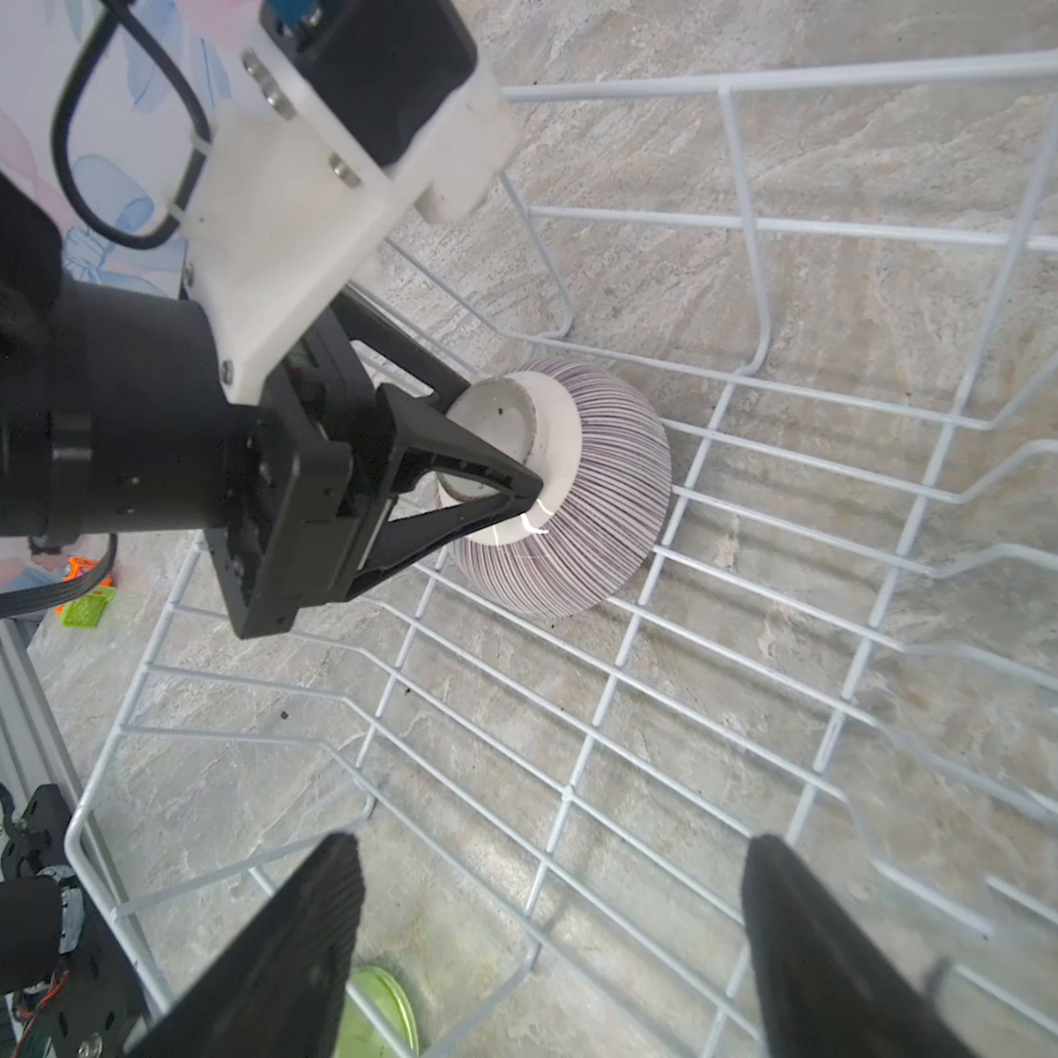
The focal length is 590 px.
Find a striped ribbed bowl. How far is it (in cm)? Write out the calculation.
Location: (556, 570)
Edge pixels: (529, 613), (618, 379)
Span in the image = sqrt((618 - 529)^2 + (613 - 379)^2) = 250 px
Actual span ≈ 9.6 cm
Distance = focal length * actual span / span in the image = 590 * 9.6 / 250 = 22.7 cm
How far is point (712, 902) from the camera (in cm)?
22.5
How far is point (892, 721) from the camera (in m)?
0.216
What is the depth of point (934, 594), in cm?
21.9
